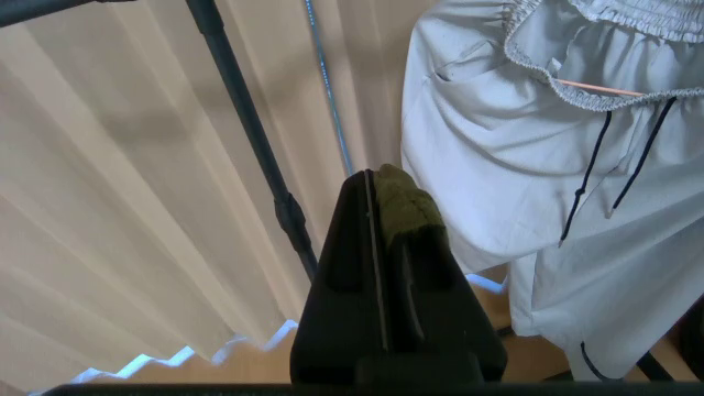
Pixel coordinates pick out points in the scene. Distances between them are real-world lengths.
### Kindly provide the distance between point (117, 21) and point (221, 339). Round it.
92 centimetres.

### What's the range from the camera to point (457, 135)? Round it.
57 centimetres.

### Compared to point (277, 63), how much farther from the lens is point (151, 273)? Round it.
28 centimetres.

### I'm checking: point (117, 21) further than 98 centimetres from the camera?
Nope.

